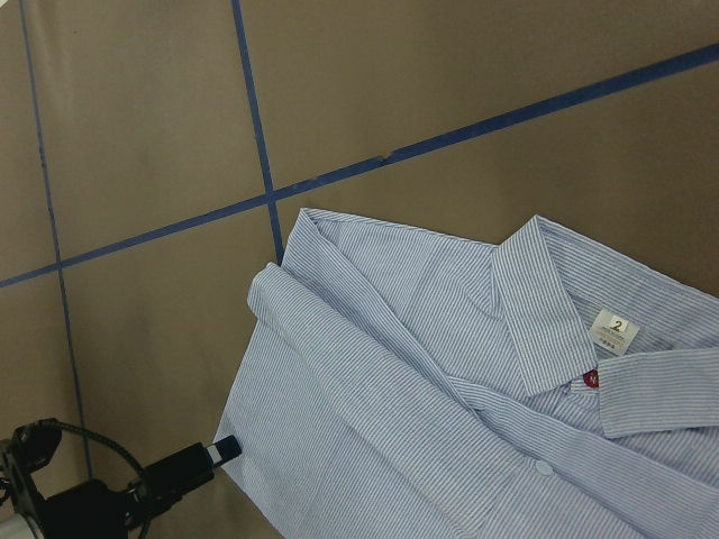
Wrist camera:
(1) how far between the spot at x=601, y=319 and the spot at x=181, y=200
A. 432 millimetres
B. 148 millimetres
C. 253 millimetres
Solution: A. 432 millimetres
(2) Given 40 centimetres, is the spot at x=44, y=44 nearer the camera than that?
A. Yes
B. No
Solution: B. No
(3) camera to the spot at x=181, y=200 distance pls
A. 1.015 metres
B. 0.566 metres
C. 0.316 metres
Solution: B. 0.566 metres
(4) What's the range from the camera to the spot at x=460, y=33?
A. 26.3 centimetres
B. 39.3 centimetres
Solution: B. 39.3 centimetres
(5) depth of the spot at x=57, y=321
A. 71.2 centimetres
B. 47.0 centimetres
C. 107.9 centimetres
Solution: A. 71.2 centimetres
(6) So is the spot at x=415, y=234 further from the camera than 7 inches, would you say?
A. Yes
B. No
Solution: A. Yes
